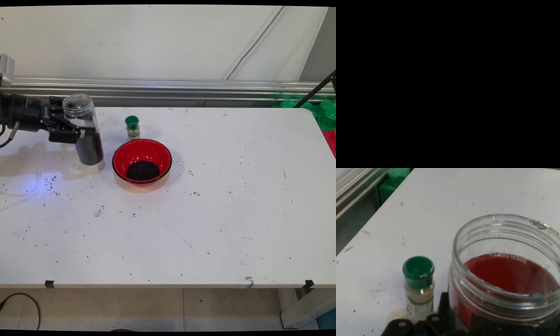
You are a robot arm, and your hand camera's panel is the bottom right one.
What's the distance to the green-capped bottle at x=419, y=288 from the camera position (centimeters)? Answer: 32.5
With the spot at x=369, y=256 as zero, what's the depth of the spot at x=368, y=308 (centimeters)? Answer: -9.0
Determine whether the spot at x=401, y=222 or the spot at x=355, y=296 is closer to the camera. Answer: spot at x=355, y=296
